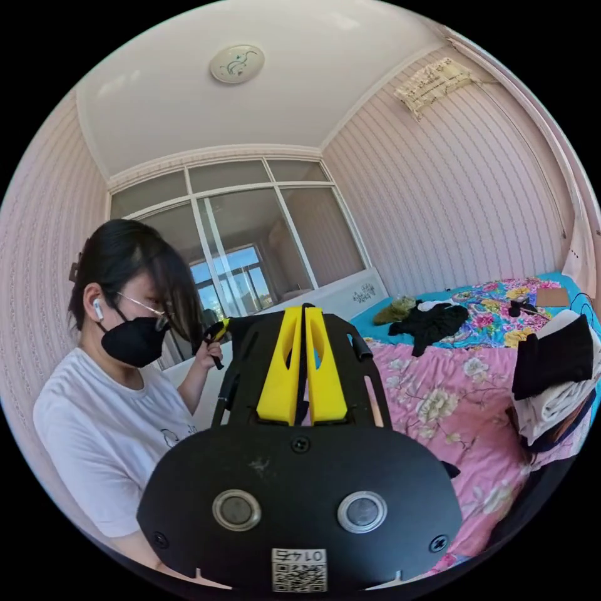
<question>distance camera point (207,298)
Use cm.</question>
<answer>~158.1 centimeters</answer>
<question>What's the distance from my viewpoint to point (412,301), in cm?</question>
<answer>~148.8 centimeters</answer>
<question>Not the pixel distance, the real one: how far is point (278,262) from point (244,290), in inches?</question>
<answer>~19.8 inches</answer>
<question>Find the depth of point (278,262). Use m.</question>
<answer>~1.935 meters</answer>
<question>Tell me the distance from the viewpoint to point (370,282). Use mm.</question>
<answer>~2166 millimeters</answer>
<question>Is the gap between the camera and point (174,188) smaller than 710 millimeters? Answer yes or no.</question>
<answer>No</answer>
